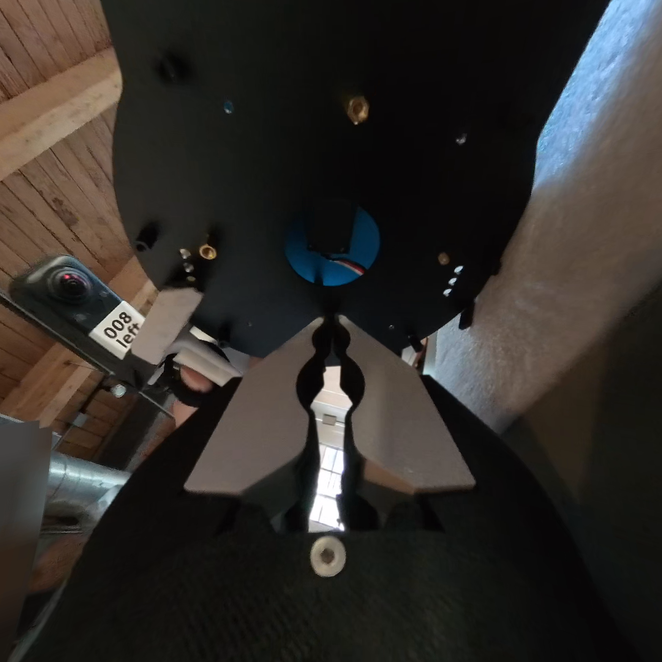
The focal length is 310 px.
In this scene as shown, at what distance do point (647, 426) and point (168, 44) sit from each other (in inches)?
5.40

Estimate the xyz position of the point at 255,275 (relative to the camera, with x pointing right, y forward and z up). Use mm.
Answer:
(-33, 136, 24)

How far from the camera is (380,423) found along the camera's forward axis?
0.078 meters

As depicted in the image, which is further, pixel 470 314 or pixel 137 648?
pixel 470 314

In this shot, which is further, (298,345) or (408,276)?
(408,276)

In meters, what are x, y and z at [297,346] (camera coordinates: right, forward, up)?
(-0.012, 0.110, -0.006)

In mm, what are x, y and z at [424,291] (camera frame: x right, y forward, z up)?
(46, 150, 19)

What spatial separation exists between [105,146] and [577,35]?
10.570 feet

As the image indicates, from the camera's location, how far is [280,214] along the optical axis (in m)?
0.117

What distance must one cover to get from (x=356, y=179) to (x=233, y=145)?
42 millimetres

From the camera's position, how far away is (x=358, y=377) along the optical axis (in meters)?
0.097

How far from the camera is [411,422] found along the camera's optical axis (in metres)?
0.078

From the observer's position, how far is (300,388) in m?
0.095

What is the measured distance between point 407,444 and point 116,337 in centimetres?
24.2

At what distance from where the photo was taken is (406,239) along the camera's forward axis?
129mm

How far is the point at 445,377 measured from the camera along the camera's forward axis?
188 millimetres

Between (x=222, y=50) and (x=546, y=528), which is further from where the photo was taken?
(x=222, y=50)

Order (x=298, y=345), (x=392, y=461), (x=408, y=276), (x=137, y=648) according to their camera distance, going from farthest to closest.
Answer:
(x=408, y=276)
(x=298, y=345)
(x=392, y=461)
(x=137, y=648)

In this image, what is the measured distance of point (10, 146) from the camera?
1621mm

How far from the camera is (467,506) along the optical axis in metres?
0.059

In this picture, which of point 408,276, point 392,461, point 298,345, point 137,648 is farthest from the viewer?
point 408,276

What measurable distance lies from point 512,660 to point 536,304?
0.088 m

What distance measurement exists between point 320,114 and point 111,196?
3198mm
